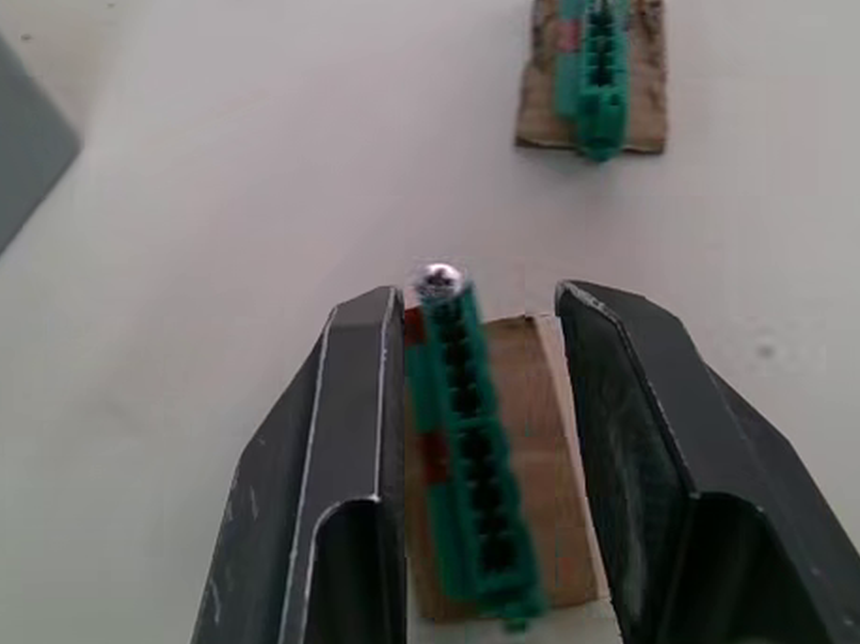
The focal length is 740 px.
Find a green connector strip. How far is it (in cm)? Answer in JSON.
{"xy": [482, 535], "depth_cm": 8.9}
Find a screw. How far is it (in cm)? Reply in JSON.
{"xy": [439, 281], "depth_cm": 9.7}
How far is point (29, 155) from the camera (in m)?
0.141
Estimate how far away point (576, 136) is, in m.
0.131
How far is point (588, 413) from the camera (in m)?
0.093
